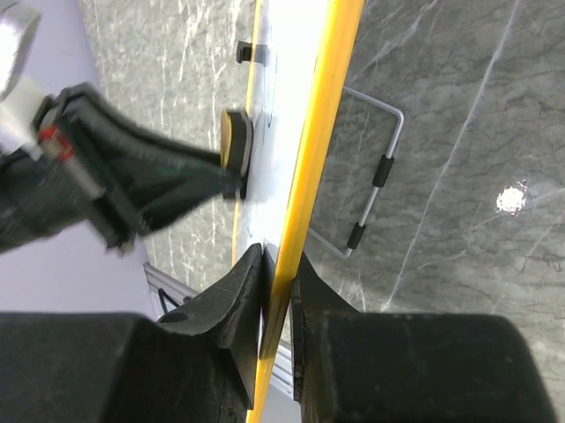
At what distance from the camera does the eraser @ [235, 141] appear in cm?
24.4 cm
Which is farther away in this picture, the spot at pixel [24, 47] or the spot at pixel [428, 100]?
The spot at pixel [428, 100]
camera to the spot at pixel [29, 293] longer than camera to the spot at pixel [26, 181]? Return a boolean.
True
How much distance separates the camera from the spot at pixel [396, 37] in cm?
25.1 cm
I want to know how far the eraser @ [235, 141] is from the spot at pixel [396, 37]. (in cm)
14.0 cm
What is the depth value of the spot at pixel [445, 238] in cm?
27.2 cm
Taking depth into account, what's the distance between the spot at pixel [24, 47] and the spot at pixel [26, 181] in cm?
7.8 cm
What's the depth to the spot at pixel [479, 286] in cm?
26.4 cm
